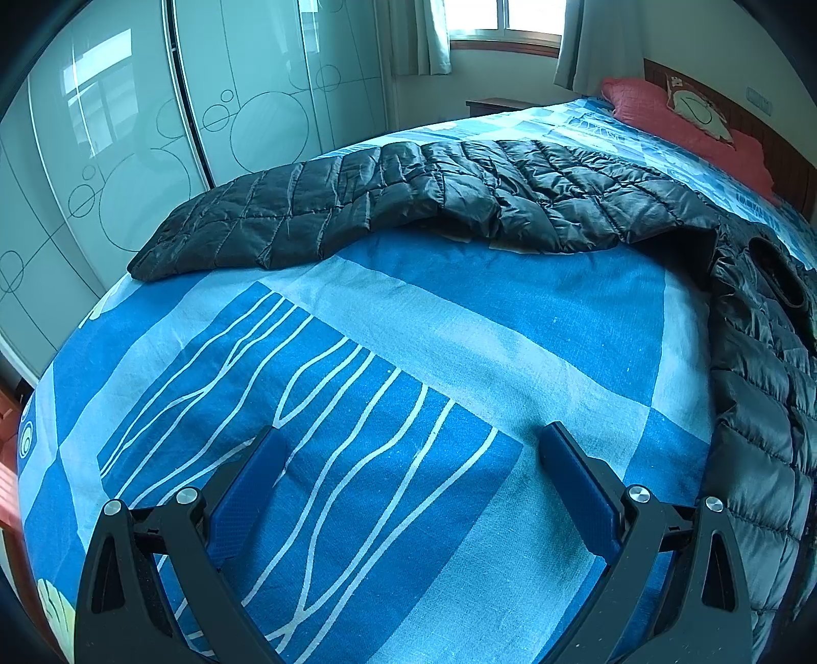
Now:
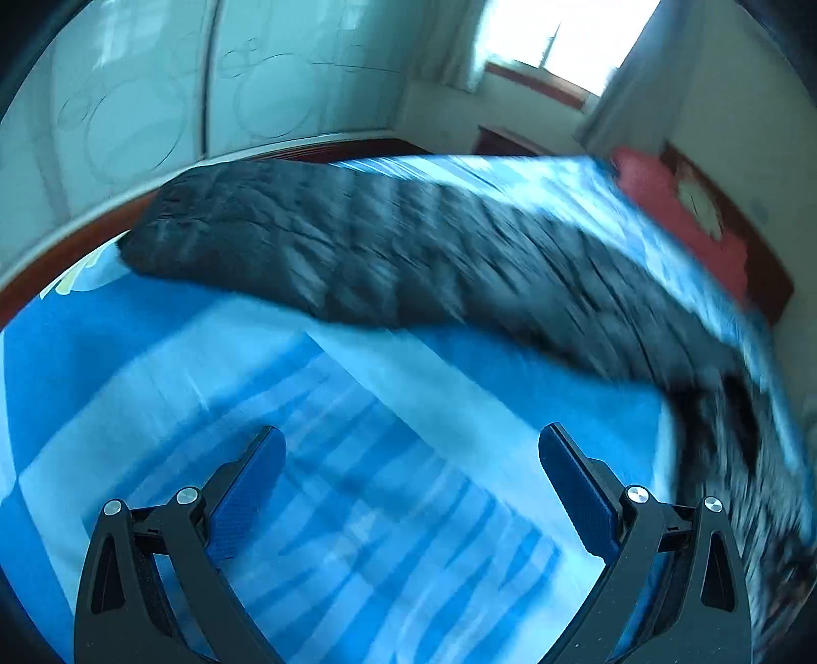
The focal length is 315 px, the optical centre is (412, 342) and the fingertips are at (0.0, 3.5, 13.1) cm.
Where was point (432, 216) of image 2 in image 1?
[368, 170]
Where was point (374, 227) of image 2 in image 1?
[314, 193]
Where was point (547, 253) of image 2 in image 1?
[488, 164]
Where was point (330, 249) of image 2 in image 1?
[277, 219]
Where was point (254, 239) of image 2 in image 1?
[220, 231]
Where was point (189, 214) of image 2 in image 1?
[178, 233]
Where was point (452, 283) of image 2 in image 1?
[368, 206]
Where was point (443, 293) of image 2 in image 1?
[356, 214]
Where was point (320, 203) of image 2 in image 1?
[272, 192]
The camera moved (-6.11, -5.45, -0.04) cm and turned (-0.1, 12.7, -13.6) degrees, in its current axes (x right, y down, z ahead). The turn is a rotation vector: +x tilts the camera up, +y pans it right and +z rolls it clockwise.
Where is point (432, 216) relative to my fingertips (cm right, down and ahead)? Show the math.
Match in image 1: (368, 170)
Lens distortion: noticeable, but triangulation still works here
With the camera's turn undone = (368, 170) rotated by (0.1, -12.7, 13.6) degrees = (339, 148)
Parallax in x = 339 - 432 = -93 px
Pixels from centre = 339 - 412 = -73 px
Depth = (focal length * move right - pixels from centre * move ahead) / parallax = (315 * (-6.11) - (-73) * (-0.04)) / (-93) = (-1924.65 - 2.92) / (-93) = -1927.57 / (-93) = 20.7 cm
Right of the camera ≈ 1.4 cm
Down from the camera ≈ -8.7 cm
From the fingertips = (right, down, depth) - fingertips = (1.4, -8.7, 20.7) - (0.0, 3.5, 13.1) = (1.4, -12.2, 7.6) cm
Between the fingers? no
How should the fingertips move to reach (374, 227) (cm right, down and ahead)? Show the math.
Match in image 1: (314, 193)
Lens distortion: noticeable, but triangulation still works here
With the camera's turn undone = (314, 193) rotated by (0.1, -12.7, 13.6) degrees = (274, 150)
Parallax in x = 274 - 374 = -100 px
Pixels from centre = 274 - 412 = -138 px
Depth = (focal length * move right - pixels from centre * move ahead) / parallax = (315 * (-6.11) - (-138) * (-0.04)) / (-100) = (-1924.65 - 5.52) / (-100) = -1930.17 / (-100) = 19.3 cm
Right of the camera ≈ -2.4 cm
Down from the camera ≈ -7.4 cm
From the fingertips = (right, down, depth) - fingertips = (-2.4, -7.4, 19.3) - (0.0, 3.5, 13.1) = (-2.4, -10.9, 6.2) cm
Between the fingers? no
